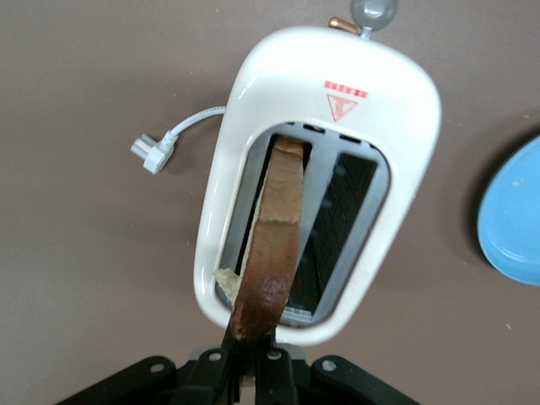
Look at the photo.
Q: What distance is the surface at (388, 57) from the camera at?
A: Maybe 6.7 in.
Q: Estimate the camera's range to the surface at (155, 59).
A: Depth: 12.7 in.
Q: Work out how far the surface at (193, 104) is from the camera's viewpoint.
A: I'd say 13.3 in.
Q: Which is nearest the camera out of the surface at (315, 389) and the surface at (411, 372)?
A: The surface at (315, 389) sits closer.
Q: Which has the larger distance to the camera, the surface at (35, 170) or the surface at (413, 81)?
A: The surface at (35, 170) sits farther back.
